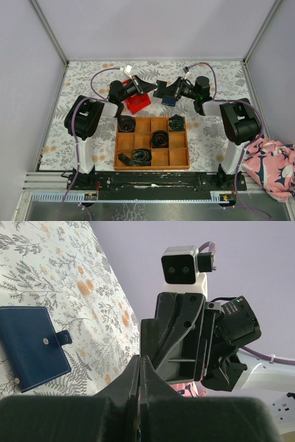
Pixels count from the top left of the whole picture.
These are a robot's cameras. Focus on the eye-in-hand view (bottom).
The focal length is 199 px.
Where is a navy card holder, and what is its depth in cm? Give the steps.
Pixel: (30, 346)
Endpoints: (22, 306), (51, 380)
Apparent span = √((51 - 22)² + (380 - 306)²) = 79 px
True span ≈ 10.3 cm
Distance from the camera = focal length × true span / apparent span = 199 × 10.3 / 79 = 25.9 cm
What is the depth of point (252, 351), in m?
0.360
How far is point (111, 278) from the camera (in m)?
0.637
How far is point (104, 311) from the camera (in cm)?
50.2
